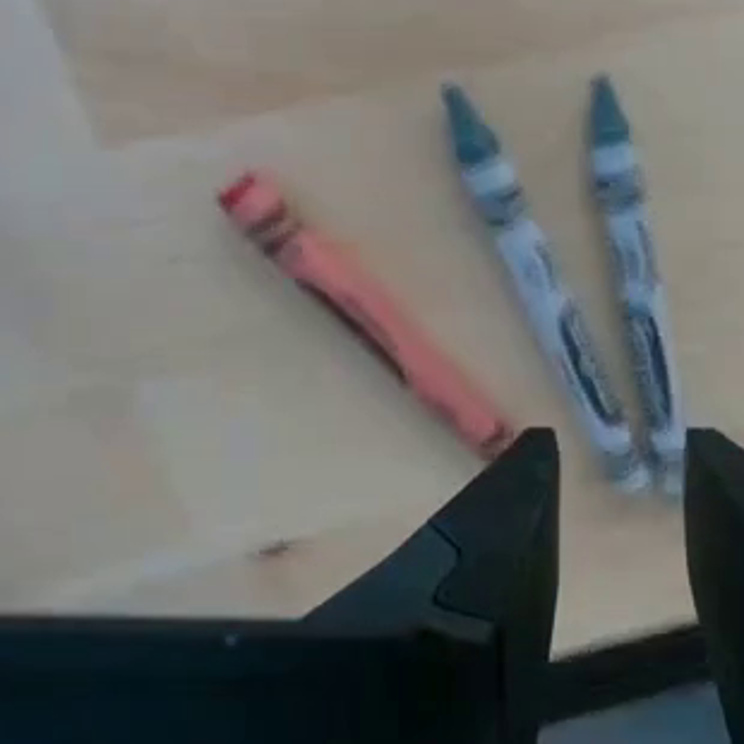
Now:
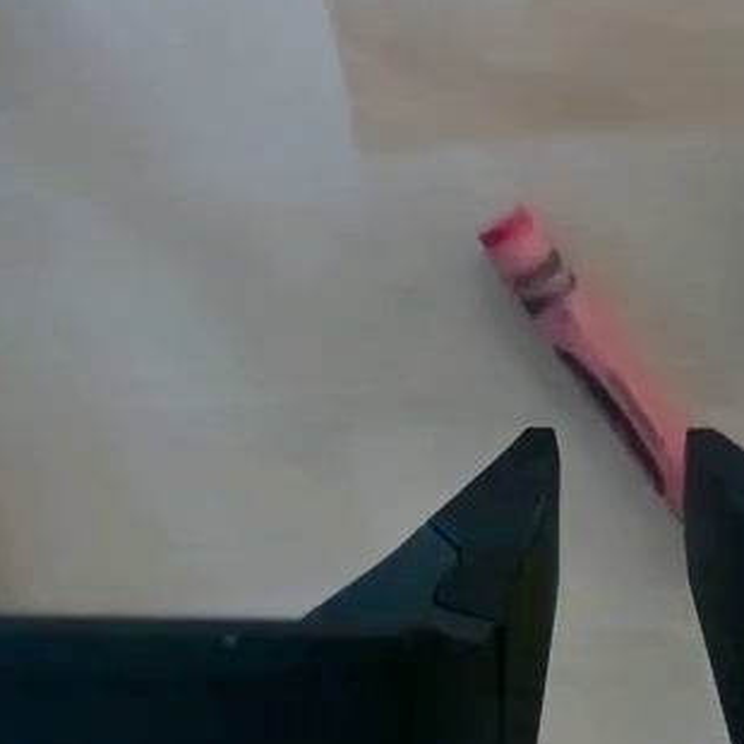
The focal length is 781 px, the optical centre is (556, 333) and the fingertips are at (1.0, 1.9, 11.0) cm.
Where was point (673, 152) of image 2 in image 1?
[355, 114]
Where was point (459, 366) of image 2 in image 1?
[220, 309]
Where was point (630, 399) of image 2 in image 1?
[364, 313]
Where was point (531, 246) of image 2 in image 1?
[261, 200]
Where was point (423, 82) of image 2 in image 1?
[147, 83]
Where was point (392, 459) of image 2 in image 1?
[178, 402]
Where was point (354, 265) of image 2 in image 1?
[114, 241]
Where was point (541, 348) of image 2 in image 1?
[284, 283]
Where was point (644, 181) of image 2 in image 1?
[338, 138]
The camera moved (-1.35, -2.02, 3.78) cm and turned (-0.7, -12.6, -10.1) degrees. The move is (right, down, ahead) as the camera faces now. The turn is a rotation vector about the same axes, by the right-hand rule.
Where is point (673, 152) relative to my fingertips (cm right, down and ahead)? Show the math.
In image 1: (355, 114)
Lens distortion: small
With the camera's turn undone = (355, 114) rotated by (0.7, 12.6, 10.1) degrees = (571, 93)
Parallax in x = 571 − 673 = -102 px
Pixels from centre = 571 − 556 = 15 px
Depth = (focal length × move right − pixels from centre × move ahead) / parallax = (781 × (-1.35) − 15 × 3.78) / (-102) = (-1054.35 − 56.7) / (-102) = -1111.05 / (-102) = 10.9 cm
Right of the camera = (x − centre x) × depth / focal length = (673 − 556) × 10.9 / 781 = 1.6 cm
Down from the camera = (y − centre y) × depth / focal length = (152 − 333) × 10.9 / 781 = -2.5 cm
Offset = (right, down, depth) − fingertips = (1.6, -2.5, 10.9) − (1.0, 1.9, 11.0) = (0.6, -4.4, -0.1) cm
Between the fingers? no
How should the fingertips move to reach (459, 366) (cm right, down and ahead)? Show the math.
In image 1: (220, 309)
Lens distortion: small
With the camera's turn undone = (220, 309) rotated by (0.7, 12.6, 10.1) degrees = (417, 261)
Parallax in y = 261 − 366 = -105 px
Pixels from centre = 261 − 333 = -72 px
Depth = (focal length × move down − pixels from centre × move ahead) / parallax = (781 × (-2.02) − (-72) × 3.78) / (-105) = (-1577.62 − (-272.16)) / (-105) = -1305.46 / (-105) = 12.4 cm
Right of the camera = (x − centre x) × depth / focal length = (459 − 556) × 12.4 / 781 = -1.5 cm
Down from the camera = (y − centre y) × depth / focal length = (366 − 333) × 12.4 / 781 = 0.5 cm
Offset = (right, down, depth) − fingertips = (-1.5, 0.5, 12.4) − (1.0, 1.9, 11.0) = (-2.5, -1.4, 1.4) cm
Between the fingers? no
